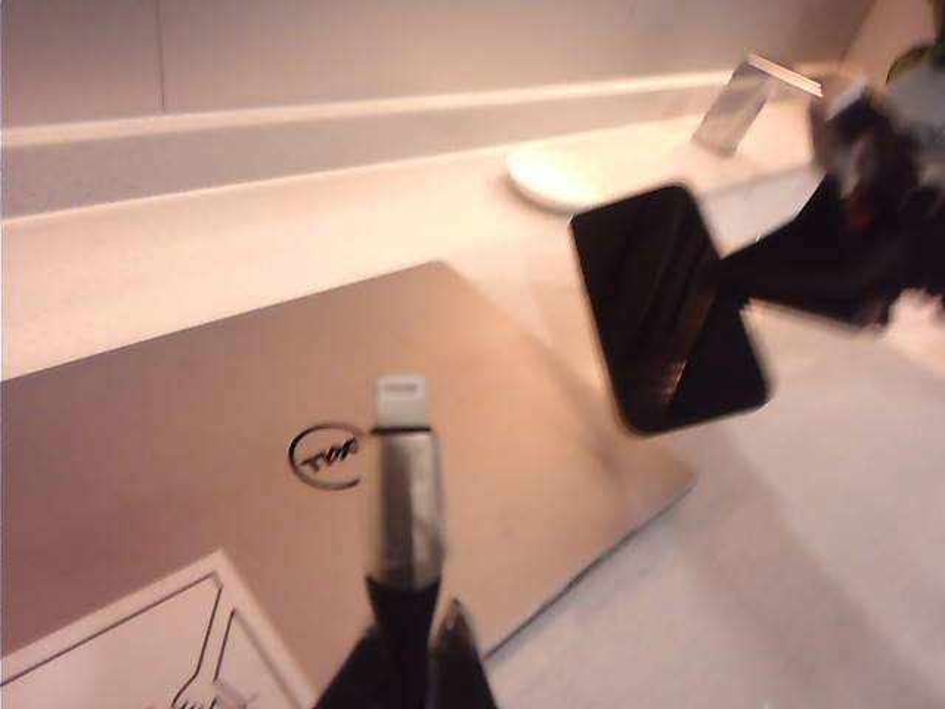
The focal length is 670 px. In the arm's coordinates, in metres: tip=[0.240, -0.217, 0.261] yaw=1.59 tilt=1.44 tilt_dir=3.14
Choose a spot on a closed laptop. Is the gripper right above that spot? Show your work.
Closed laptop: at (194, 504)
Where the gripper would land: (419, 624)
Gap right in the picture: about -0.087 m
Gap up in the picture: about 0.134 m
Picture right, in the arm's axes = (cos(yaw), sin(yaw)) = (cos(1.59), sin(1.59)) = (-0.019, 1.000)
Picture up, in the arm's axes = (-sin(yaw), cos(yaw)) = (-1.000, -0.019)
Move = gap right * picture right + gap up * picture up = -0.087 * (-0.019, 1.000) + 0.134 * (-1.000, -0.019) = (-0.132, -0.090) m
Target = tip + move = (0.240, -0.217) + (-0.132, -0.090) = (0.108, -0.307) m
Distance to move = sqrt((-0.132)^2 + (-0.090)^2) = 0.160 m
Lined up (within 0.02 m)? 0.160 >= 0.02, so no
